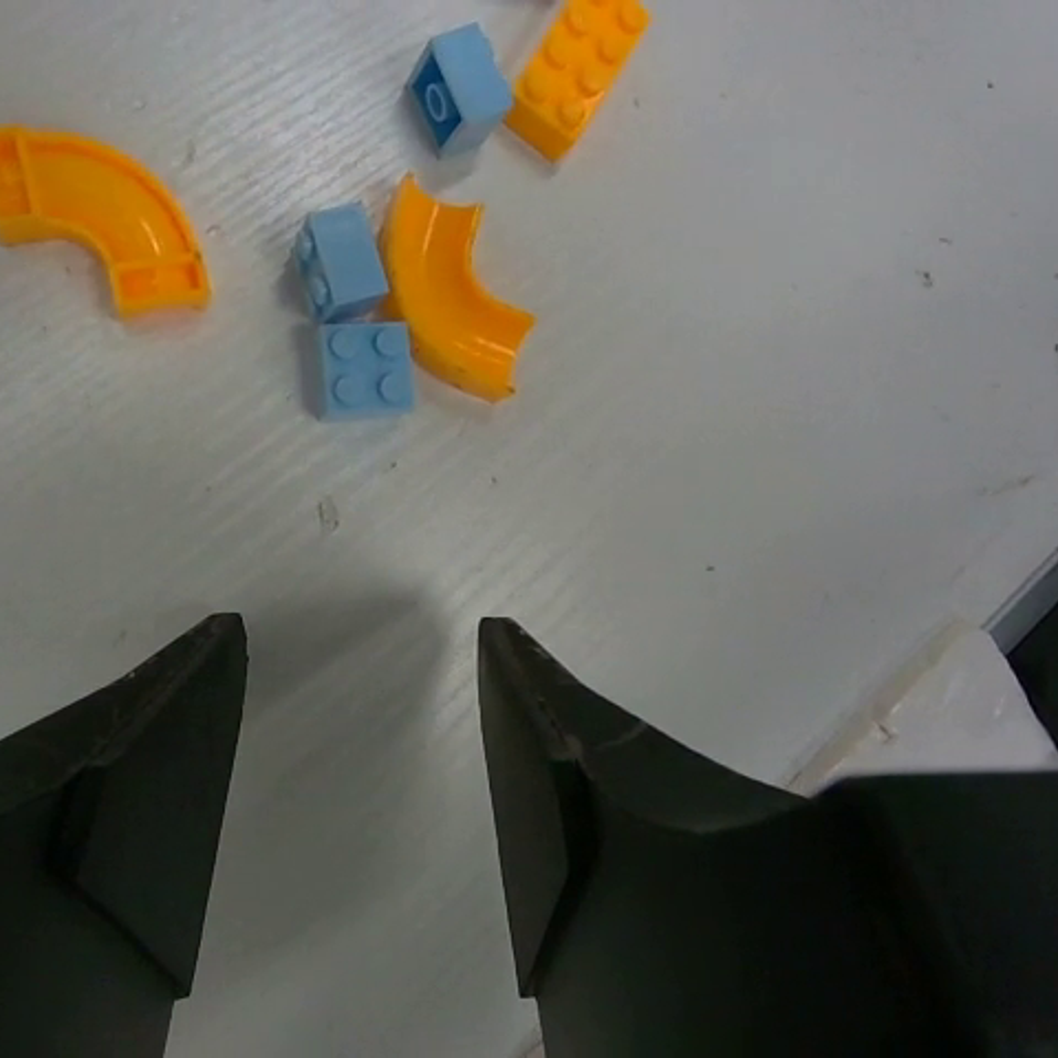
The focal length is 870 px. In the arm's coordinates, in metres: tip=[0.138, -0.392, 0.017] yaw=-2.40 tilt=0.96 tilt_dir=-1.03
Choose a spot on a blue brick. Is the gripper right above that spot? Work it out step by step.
Blue brick: pixel (336, 247)
Spot straight below the gripper: (357, 631)
Gap right in the image ≈ -0.006 m
Gap up in the image ≈ 0.066 m
Image right, in the arm's axes = (cos(yaw), sin(yaw)) = (cos(-2.40), sin(-2.40)) = (-0.737, -0.675)
Image up, in the arm's axes = (-sin(yaw), cos(yaw)) = (0.675, -0.737)
Move = gap right * image right + gap up * image up = -0.006 * (-0.737, -0.675) + 0.066 * (0.675, -0.737) = (0.049, -0.045) m
Goal = tip + move = (0.138, -0.392) + (0.049, -0.045) = (0.187, -0.437) m
Length of the move = sqrt(0.049^2 + (-0.045)^2) = 0.067 m
Lined up (within 0.02 m)? 0.067 >= 0.02, so no
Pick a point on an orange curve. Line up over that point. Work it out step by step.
Orange curve: pixel (56, 186)
Spot straight below the gripper: (357, 631)
Gap right in the image ≈ -0.052 m
Gap up in the image ≈ 0.075 m
Image right, in the arm's axes = (cos(yaw), sin(yaw)) = (cos(-2.40), sin(-2.40)) = (-0.737, -0.675)
Image up, in the arm's axes = (-sin(yaw), cos(yaw)) = (0.675, -0.737)
Move = gap right * image right + gap up * image up = -0.052 * (-0.737, -0.675) + 0.075 * (0.675, -0.737) = (0.089, -0.020) m
Goal = tip + move = (0.138, -0.392) + (0.089, -0.020) = (0.227, -0.412) m
Length of the move = sqrt(0.089^2 + (-0.020)^2) = 0.091 m
Lined up to begin with (within 0.02 m)? 0.091 >= 0.02, so no
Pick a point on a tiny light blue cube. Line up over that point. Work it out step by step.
Tiny light blue cube: pixel (457, 87)
Spot straight below the gripper: (357, 631)
Gap right in the image ≈ 0.015 m
Gap up in the image ≈ 0.096 m
Image right, in the arm's axes = (cos(yaw), sin(yaw)) = (cos(-2.40), sin(-2.40)) = (-0.737, -0.675)
Image up, in the arm's axes = (-sin(yaw), cos(yaw)) = (0.675, -0.737)
Move = gap right * image right + gap up * image up = 0.015 * (-0.737, -0.675) + 0.096 * (0.675, -0.737) = (0.054, -0.081) m
Goal = tip + move = (0.138, -0.392) + (0.054, -0.081) = (0.192, -0.473) m
Length of the move = sqrt(0.054^2 + (-0.081)^2) = 0.097 m
Lined up to begin with (within 0.02 m)? 0.097 >= 0.02, so no
